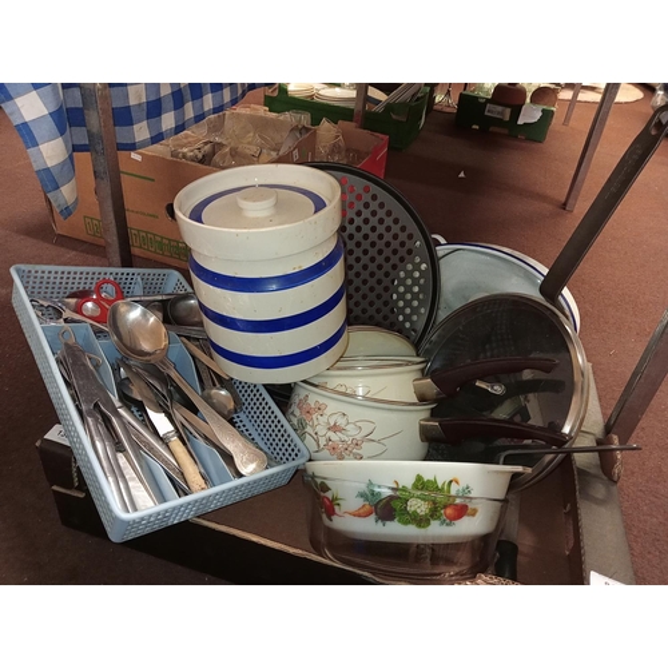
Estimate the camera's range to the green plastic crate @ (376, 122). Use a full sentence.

Along the camera's viewing axis, the green plastic crate @ (376, 122) is 89.7in out.

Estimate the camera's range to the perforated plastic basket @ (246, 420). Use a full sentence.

Along the camera's viewing axis, the perforated plastic basket @ (246, 420) is 37.7in out.

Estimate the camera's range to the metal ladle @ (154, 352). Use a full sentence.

Along the camera's viewing axis, the metal ladle @ (154, 352) is 36.0in out.

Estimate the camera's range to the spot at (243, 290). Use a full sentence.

Along the camera's viewing axis, the spot at (243, 290) is 30.6in out.

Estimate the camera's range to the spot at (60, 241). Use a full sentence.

Along the camera's viewing axis, the spot at (60, 241) is 65.1in out.

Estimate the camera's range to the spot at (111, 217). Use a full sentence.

Along the camera's viewing axis, the spot at (111, 217) is 38.7in out.

